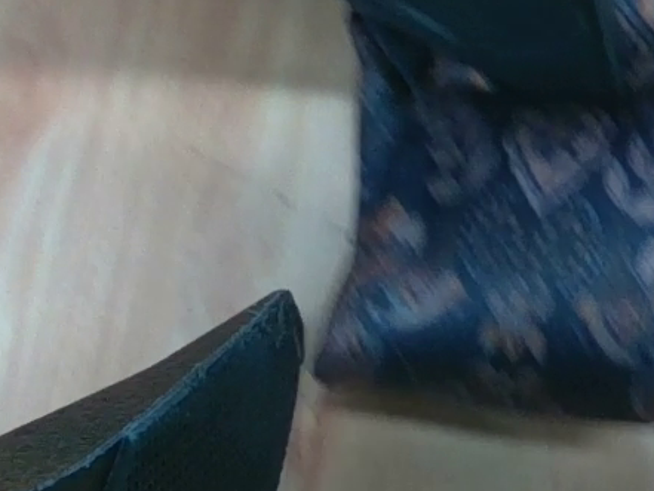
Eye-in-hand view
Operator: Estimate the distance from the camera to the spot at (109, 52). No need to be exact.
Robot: 174 mm
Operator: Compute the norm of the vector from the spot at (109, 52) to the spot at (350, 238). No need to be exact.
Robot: 53 mm
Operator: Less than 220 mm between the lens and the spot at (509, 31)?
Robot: yes
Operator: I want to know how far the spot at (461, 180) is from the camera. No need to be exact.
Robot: 144 mm
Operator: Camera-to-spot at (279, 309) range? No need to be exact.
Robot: 147 mm
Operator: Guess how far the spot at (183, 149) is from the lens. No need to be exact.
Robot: 169 mm
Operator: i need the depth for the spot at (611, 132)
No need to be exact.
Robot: 137 mm
